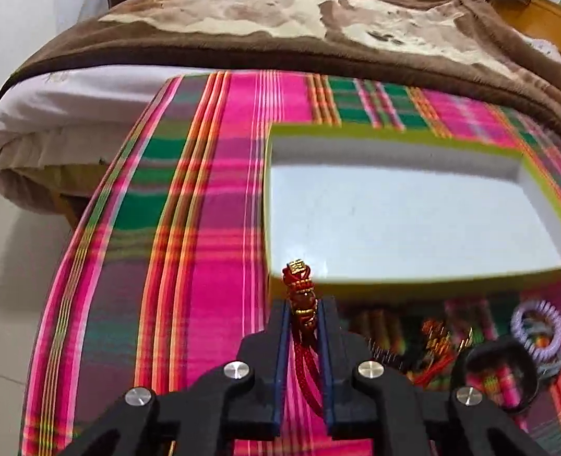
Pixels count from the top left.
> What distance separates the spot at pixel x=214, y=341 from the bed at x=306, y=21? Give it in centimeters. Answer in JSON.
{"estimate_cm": 93.5}
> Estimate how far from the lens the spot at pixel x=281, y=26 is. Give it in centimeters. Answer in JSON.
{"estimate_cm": 72.9}
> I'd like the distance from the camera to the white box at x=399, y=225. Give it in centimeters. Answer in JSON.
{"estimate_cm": 23.3}
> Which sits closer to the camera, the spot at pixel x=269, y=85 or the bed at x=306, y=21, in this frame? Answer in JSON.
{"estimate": "spot at pixel x=269, y=85"}
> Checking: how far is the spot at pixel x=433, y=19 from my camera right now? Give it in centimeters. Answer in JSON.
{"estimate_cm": 116.1}
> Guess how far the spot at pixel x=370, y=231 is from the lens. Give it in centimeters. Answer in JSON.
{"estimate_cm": 22.7}
